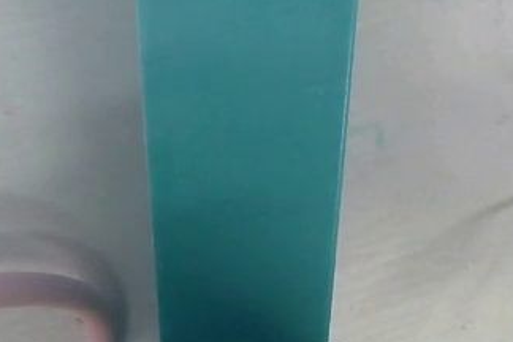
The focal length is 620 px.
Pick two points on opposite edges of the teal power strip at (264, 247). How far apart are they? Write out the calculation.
True size ≈ 3.0 cm
Endpoints: (154, 247), (334, 247)
Size in pixels = 334 - 154 = 180 px
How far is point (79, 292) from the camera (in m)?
0.145
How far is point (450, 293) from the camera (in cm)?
19.4
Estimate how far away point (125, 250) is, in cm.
14.4
